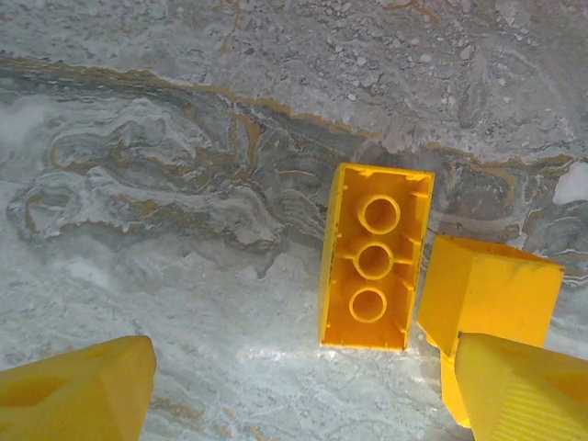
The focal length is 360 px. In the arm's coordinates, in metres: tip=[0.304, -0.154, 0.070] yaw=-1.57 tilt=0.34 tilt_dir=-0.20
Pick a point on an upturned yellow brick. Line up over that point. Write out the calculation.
Upturned yellow brick: at (375, 257)
Spot straight below the gripper: (294, 292)
Error right in the image ≈ 0.028 m
Error up in the image ≈ 0.018 m
Image right, in the arm's axes = (cos(yaw), sin(yaw)) = (cos(-1.57), sin(-1.57)) = (0.001, -1.000)
Image up, in the arm's axes = (-sin(yaw), cos(yaw)) = (1.000, 0.001)
Move = error right × image right + error up × image up = 0.028 × (0.001, -1.000) + 0.018 × (1.000, 0.001) = (0.018, -0.028) m
New position = tip + move = (0.304, -0.154) + (0.018, -0.028) = (0.322, -0.182) m
Length of the move = √(0.018² + (-0.028)²) = 0.033 m
Already lined up (within 0.02 m)? 0.033 ≥ 0.02, so no
